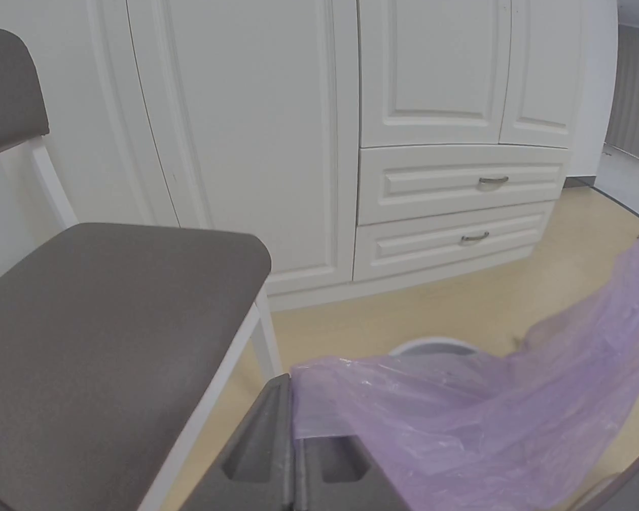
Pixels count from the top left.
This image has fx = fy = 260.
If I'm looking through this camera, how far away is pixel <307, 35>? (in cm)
37 centimeters
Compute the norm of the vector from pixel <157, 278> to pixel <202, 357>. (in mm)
96 millimeters
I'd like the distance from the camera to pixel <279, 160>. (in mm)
495 millimeters
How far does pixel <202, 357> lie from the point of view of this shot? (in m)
0.16 meters
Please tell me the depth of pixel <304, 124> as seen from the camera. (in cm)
46 centimeters
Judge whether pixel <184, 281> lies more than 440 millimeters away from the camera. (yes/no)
no
